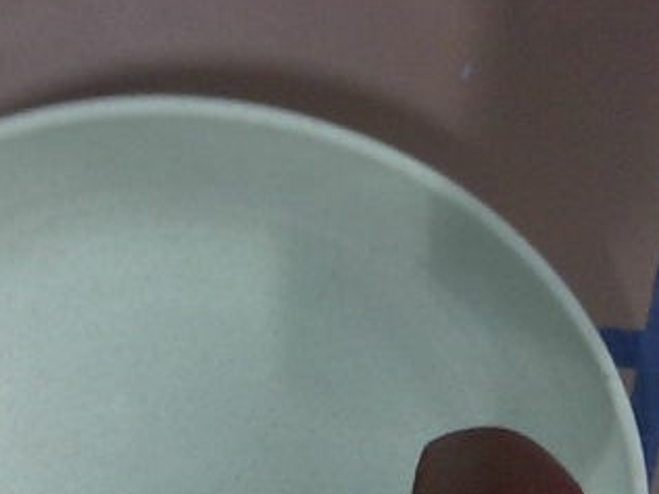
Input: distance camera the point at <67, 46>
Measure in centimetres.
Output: Approximately 20.1 centimetres.
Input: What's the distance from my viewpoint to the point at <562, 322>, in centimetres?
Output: Approximately 19.3 centimetres.
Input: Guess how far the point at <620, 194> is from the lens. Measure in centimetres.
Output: Approximately 21.1 centimetres.
